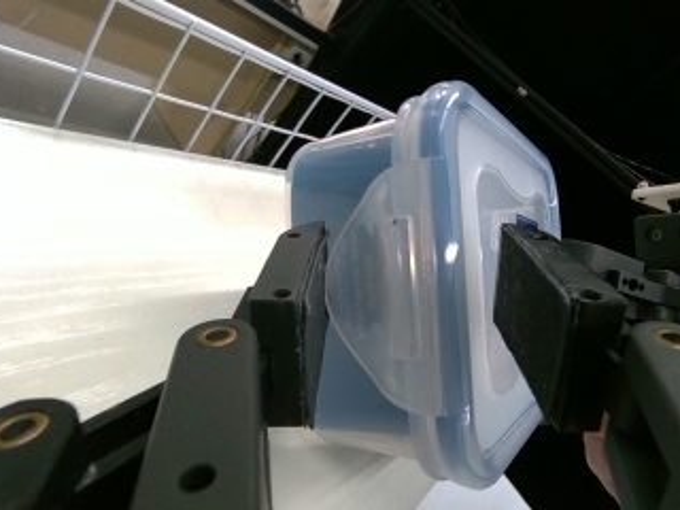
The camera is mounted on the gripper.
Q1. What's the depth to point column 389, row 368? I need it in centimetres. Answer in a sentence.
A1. Point column 389, row 368 has a depth from the camera of 10.8 centimetres.

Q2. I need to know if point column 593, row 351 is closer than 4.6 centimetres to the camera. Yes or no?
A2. No.

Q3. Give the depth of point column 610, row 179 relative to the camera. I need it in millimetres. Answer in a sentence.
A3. In camera coordinates, point column 610, row 179 has a depth of 998 millimetres.

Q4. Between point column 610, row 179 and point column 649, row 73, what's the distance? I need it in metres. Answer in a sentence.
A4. Measured in 3D, the distance from point column 610, row 179 to point column 649, row 73 is 0.273 metres.

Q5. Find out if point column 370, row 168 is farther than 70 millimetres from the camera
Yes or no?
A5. Yes.

